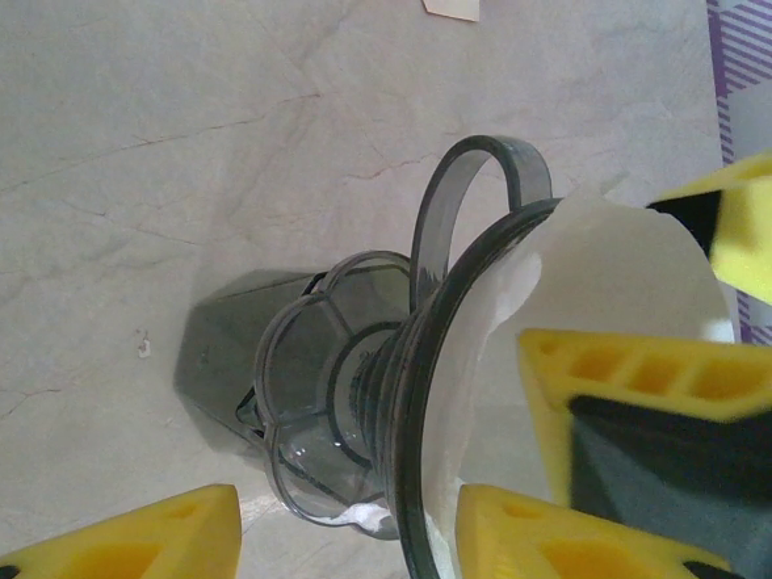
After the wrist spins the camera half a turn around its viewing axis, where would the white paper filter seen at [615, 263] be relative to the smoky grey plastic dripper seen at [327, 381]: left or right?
Left.
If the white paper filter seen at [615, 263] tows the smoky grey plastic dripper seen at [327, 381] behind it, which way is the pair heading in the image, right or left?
Right.
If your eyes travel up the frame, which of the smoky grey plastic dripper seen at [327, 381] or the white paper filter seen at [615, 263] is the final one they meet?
The white paper filter.
